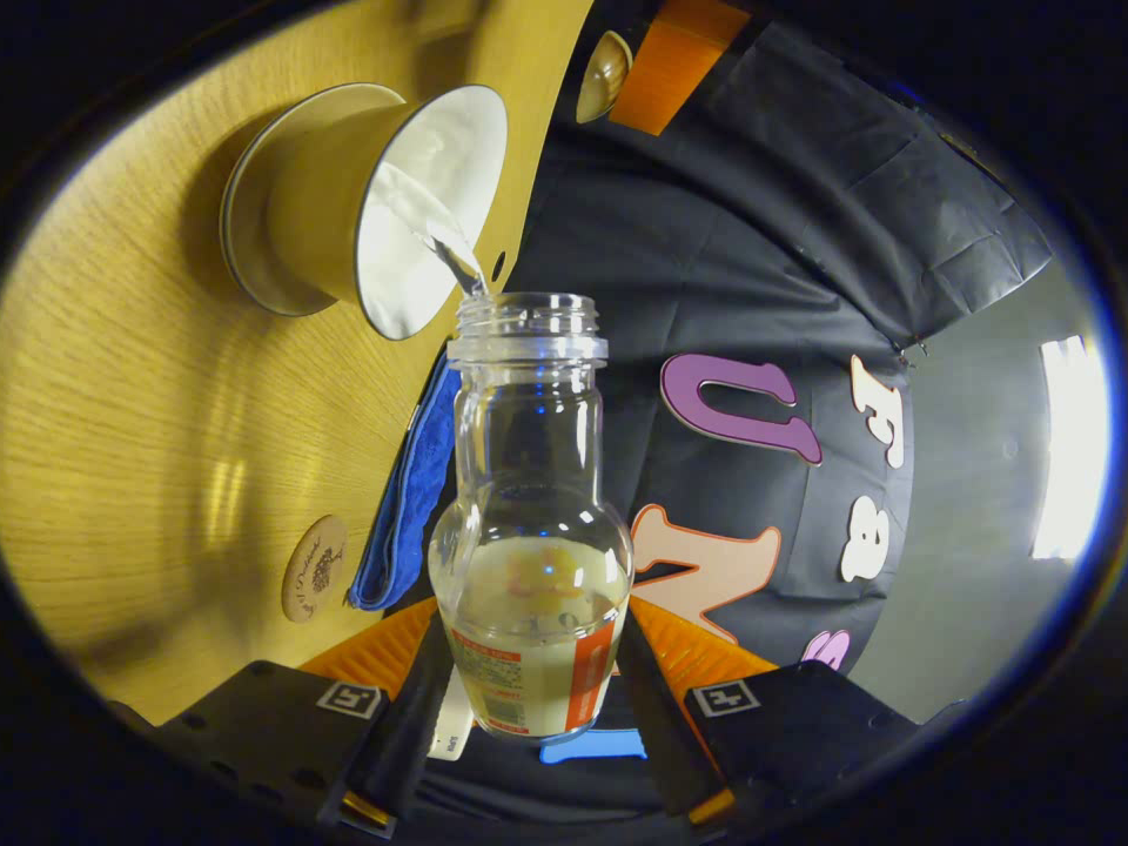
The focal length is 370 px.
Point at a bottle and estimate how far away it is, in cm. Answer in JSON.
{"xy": [530, 517], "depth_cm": 8.2}
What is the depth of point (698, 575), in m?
0.558
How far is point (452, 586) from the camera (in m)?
0.084
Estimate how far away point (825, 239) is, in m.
0.629
